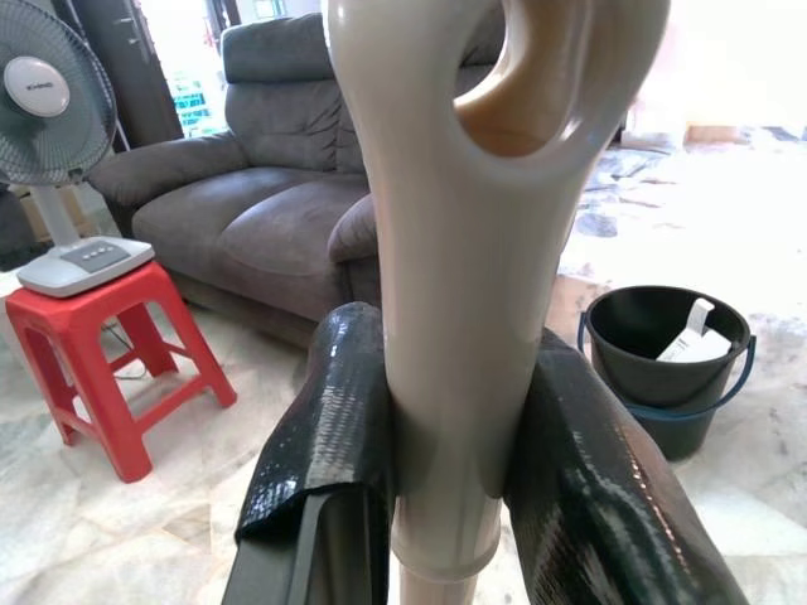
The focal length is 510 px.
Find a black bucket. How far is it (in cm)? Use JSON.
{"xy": [673, 400], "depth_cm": 87.7}
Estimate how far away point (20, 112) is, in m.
0.933
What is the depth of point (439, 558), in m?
0.090
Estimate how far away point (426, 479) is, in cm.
7.9
